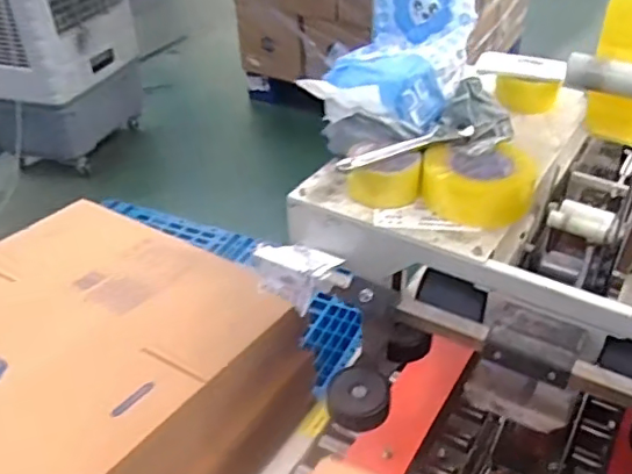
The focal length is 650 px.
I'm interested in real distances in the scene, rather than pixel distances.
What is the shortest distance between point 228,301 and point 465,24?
608 mm

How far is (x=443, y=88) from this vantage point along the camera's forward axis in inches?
33.82

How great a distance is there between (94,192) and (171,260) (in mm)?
1405

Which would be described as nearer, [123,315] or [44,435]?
[44,435]

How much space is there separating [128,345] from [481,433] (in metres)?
0.581

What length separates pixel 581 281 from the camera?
0.778 m

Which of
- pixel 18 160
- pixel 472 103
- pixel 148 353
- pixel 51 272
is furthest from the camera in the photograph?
pixel 18 160

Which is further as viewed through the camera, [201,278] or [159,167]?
[159,167]

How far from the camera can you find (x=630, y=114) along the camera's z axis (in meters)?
0.609

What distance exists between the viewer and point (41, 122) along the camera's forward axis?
241.4 cm

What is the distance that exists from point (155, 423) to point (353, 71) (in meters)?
0.564

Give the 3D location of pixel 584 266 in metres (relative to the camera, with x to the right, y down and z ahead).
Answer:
(0.334, 0.036, 0.778)

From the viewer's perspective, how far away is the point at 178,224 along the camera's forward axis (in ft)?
6.900

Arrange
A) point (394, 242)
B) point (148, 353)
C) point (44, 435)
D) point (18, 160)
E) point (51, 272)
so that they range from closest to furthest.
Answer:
point (394, 242) < point (44, 435) < point (148, 353) < point (51, 272) < point (18, 160)

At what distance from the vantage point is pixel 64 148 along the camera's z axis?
2474mm

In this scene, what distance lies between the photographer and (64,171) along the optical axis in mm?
2534

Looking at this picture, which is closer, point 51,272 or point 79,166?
point 51,272

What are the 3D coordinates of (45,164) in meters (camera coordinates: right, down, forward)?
(-0.970, -0.258, 2.533)

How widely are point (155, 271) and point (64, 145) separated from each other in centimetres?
142.8

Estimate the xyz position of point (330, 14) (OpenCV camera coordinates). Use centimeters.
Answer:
(6.5, -86.1, 260.8)

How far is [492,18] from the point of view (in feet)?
8.631

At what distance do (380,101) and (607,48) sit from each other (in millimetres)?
312

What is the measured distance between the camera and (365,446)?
3.146ft
